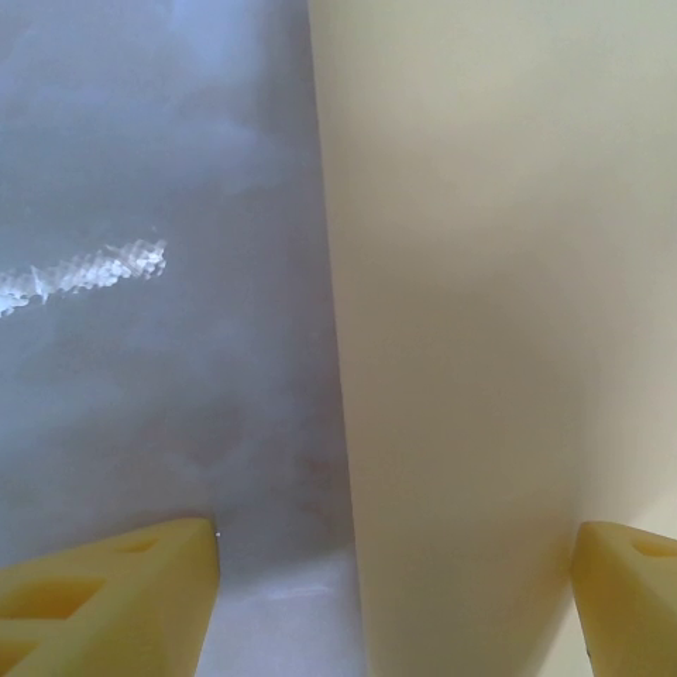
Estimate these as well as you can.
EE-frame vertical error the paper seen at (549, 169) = 0.058 m up
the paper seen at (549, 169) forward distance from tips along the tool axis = 0.023 m
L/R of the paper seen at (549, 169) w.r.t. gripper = Right
